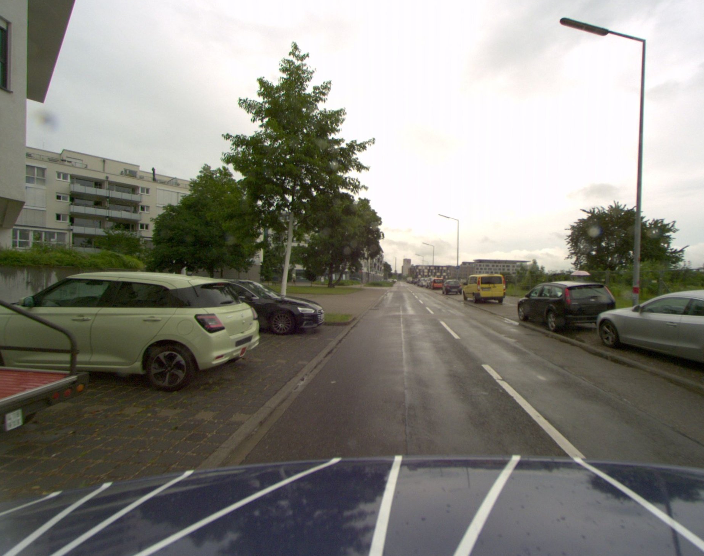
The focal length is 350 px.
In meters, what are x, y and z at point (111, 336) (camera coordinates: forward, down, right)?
(4.82, 0.74, -2.95)

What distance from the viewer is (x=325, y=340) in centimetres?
956

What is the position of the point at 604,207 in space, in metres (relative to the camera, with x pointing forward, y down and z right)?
(42.64, -9.52, 34.04)

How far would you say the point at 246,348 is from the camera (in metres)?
5.78

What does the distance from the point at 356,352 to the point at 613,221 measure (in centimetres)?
4653

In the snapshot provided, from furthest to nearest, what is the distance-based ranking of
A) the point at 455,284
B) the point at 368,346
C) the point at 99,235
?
1. the point at 99,235
2. the point at 455,284
3. the point at 368,346

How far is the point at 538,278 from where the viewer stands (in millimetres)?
44769

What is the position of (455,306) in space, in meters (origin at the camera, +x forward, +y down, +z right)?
(20.34, 1.71, 6.36)

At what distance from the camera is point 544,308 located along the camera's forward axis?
10512 millimetres

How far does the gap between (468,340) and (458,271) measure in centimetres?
3155

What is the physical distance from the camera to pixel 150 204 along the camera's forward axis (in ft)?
193

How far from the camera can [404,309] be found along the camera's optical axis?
57.4 feet

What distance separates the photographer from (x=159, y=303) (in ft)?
19.2

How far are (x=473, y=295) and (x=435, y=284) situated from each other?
28.7m

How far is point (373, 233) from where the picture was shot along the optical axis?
44.3 m

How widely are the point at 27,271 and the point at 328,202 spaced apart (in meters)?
8.61

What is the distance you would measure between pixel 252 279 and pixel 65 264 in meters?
51.7

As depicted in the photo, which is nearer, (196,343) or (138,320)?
(196,343)

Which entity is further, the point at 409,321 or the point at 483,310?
the point at 483,310

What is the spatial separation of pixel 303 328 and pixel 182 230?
116ft

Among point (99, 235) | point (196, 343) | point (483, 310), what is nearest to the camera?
point (196, 343)

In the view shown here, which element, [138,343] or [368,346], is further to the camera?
[368,346]

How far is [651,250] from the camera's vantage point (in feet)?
116
